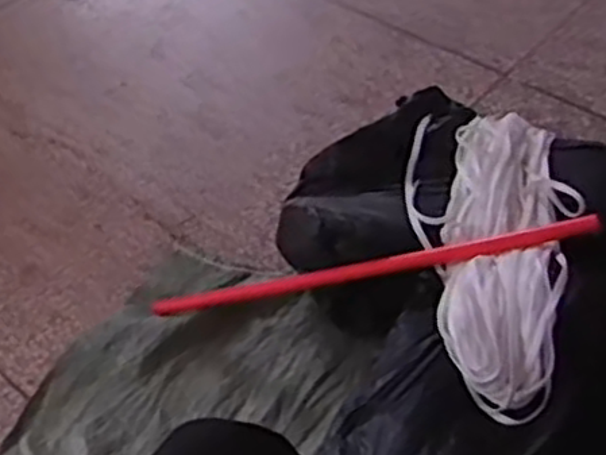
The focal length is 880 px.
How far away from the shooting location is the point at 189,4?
71.32 inches

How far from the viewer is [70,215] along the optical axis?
141.4 centimetres

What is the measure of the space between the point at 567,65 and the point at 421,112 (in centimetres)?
47.0

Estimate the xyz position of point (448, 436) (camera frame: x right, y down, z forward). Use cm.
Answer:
(14.7, 21.1, 89.1)

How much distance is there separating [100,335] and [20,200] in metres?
0.330

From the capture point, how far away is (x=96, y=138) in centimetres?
153.8

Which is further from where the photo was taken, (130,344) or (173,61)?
(173,61)

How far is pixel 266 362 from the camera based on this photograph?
1.189 meters

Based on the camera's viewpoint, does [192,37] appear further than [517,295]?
Yes

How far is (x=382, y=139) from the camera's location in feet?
4.039

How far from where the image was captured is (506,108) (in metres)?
1.554

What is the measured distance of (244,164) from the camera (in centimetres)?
149.8

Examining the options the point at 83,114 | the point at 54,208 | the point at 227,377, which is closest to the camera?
the point at 227,377

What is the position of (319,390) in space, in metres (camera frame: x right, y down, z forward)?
(0.021, 0.214, 1.157)

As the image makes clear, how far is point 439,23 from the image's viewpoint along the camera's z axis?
1.713 metres

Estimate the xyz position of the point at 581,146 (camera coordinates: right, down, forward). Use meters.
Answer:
(0.360, -0.105, 1.143)

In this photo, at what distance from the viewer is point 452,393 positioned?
36.50 inches

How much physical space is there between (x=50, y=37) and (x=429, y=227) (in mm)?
1016

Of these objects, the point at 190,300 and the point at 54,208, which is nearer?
the point at 190,300

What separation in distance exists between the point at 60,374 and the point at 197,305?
0.210 m

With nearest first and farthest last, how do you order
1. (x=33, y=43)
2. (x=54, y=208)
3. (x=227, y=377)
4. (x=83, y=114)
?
(x=227, y=377)
(x=54, y=208)
(x=83, y=114)
(x=33, y=43)

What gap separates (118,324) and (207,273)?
0.149 metres

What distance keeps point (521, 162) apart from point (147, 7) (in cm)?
99.1
